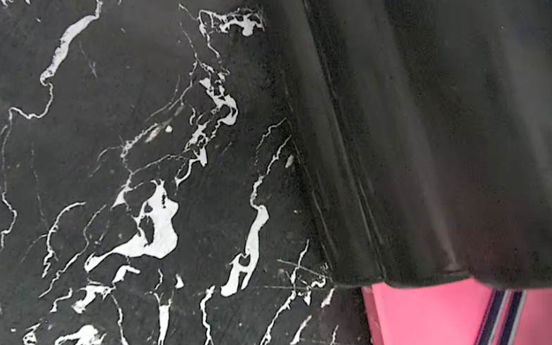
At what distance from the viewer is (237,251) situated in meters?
0.266

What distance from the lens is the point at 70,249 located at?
9.58 inches

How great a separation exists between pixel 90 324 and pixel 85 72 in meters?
0.129

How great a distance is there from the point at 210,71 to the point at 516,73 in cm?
19.2

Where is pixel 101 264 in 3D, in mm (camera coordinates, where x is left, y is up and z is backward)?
(92, -45, -246)

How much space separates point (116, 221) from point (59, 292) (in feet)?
0.140

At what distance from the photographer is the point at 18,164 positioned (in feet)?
0.805

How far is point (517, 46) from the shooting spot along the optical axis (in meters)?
0.128

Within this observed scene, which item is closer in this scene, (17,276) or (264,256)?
(17,276)

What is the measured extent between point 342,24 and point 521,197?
0.328 ft

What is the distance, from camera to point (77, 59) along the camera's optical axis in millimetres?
265

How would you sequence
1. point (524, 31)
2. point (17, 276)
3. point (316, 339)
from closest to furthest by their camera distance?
point (524, 31), point (17, 276), point (316, 339)

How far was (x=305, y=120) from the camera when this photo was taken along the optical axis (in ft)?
0.811

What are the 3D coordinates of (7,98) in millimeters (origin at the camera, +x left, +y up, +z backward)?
(145, 37, -251)

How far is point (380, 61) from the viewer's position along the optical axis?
0.181 meters

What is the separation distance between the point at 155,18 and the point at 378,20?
0.156m

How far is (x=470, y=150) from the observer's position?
13.9cm

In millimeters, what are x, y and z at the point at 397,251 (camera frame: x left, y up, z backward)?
(-48, -29, -187)

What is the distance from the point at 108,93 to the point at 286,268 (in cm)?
13.7

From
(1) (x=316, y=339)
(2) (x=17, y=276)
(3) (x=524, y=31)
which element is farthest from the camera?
(1) (x=316, y=339)

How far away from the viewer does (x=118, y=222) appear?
0.252m

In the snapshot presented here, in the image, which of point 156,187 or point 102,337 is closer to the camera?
point 102,337

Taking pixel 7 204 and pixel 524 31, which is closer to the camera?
pixel 524 31
